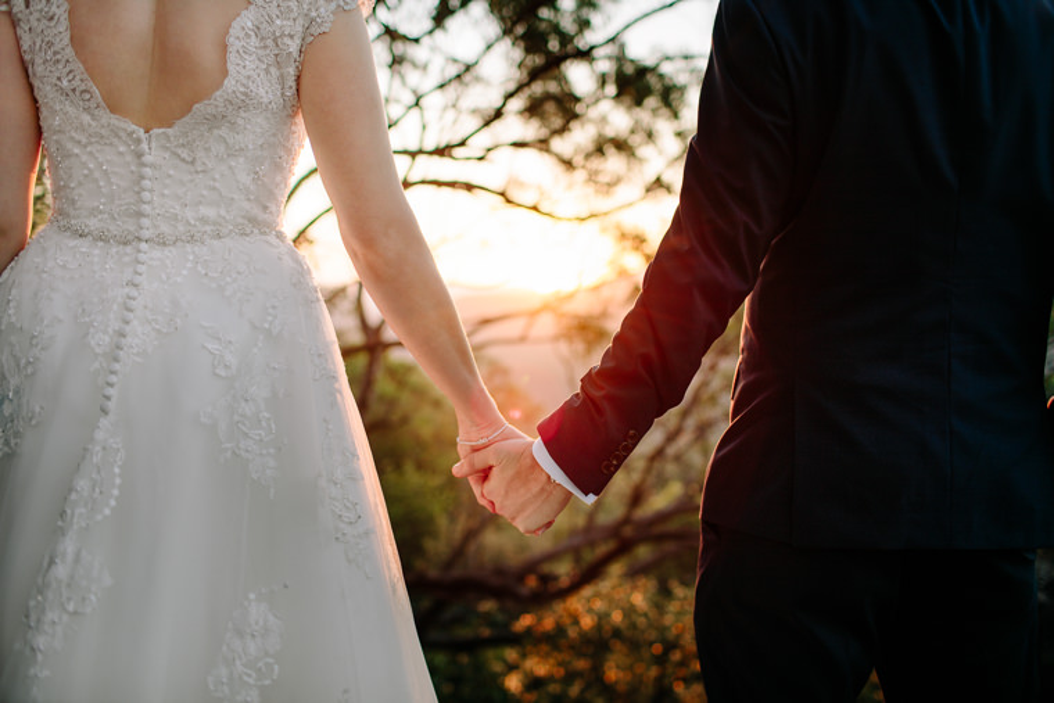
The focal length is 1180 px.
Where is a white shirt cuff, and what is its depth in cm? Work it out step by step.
Position in the image: (558, 472)
Edges: (531, 447), (590, 504)
Span in the image = sqrt((590 - 531)^2 + (504 - 447)^2) = 82 px
Actual span: about 9.5 cm
Distance from the camera = focal length * actual span / span in the image = 1180 * 9.5 / 82 = 136.7 cm
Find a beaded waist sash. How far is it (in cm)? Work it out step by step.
Position in the image: (157, 232)
Edges: (49, 223), (284, 237)
Span in the image = sqrt((284 - 49)^2 + (237 - 223)^2) = 235 px
Actual span: about 26.4 cm
Distance from the camera = focal length * actual span / span in the image = 1180 * 26.4 / 235 = 132.6 cm
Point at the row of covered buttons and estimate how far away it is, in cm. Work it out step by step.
Position in the image: (128, 301)
Edges: (103, 515), (147, 137)
Span in the image = sqrt((147 - 103)^2 + (515 - 137)^2) = 381 px
Actual span: about 41.9 cm
Distance from the camera = focal length * actual span / span in the image = 1180 * 41.9 / 381 = 129.8 cm
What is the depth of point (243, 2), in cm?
130.9
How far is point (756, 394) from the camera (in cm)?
126.9
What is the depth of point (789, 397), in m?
1.231
